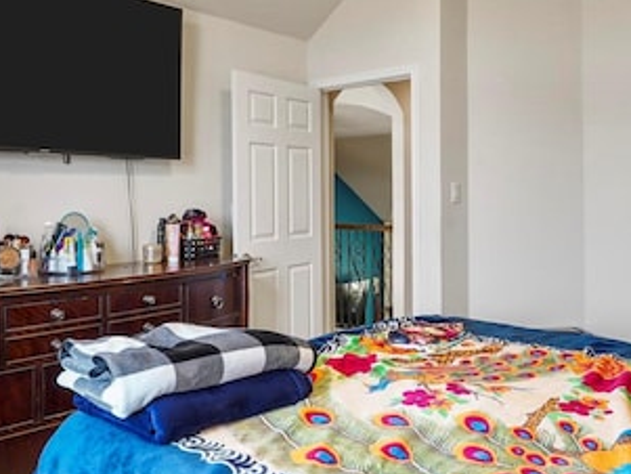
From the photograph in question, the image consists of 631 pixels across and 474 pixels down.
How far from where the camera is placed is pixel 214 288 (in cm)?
326

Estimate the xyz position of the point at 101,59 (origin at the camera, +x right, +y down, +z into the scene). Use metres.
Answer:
(-1.04, -0.89, 3.15)

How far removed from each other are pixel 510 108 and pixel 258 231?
1.73 metres

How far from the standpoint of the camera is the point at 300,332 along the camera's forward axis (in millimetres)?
4142

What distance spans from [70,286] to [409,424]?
5.81 feet

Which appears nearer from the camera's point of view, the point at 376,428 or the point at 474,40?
the point at 376,428

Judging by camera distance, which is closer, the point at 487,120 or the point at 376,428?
the point at 376,428

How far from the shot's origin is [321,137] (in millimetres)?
4246

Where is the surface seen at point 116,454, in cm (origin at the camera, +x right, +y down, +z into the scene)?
(-40, 45, 135)

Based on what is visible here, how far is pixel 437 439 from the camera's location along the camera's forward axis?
4.20ft

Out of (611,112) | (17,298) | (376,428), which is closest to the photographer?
(376,428)

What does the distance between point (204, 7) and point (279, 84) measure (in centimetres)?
63

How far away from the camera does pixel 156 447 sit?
4.29 ft

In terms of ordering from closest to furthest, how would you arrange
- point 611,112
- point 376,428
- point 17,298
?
point 376,428 < point 17,298 < point 611,112

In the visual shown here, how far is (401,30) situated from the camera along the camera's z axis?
3.72 metres

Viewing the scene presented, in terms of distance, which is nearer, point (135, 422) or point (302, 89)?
point (135, 422)

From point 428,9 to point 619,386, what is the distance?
8.81 feet

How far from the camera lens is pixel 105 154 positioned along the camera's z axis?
321 centimetres

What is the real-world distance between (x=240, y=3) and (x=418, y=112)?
1282 mm

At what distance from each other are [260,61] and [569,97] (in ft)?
6.56

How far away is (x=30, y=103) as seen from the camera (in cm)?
291

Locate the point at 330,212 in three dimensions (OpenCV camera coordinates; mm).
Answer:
(128, -182, 4470)

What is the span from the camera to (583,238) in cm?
375
